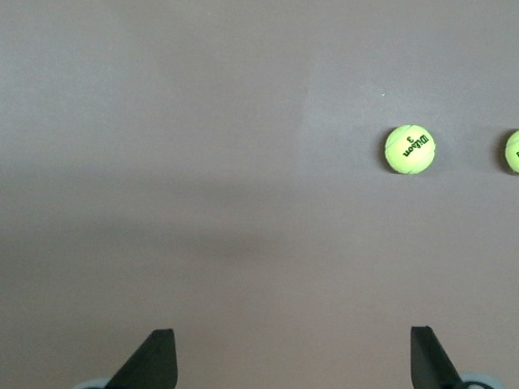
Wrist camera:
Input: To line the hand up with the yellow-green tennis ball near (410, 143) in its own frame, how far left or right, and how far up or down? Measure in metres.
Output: right: 0.140 m; up: 0.077 m
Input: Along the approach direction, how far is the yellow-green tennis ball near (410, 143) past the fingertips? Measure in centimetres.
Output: about 39.6 cm
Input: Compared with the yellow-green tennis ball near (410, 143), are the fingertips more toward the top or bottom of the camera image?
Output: bottom
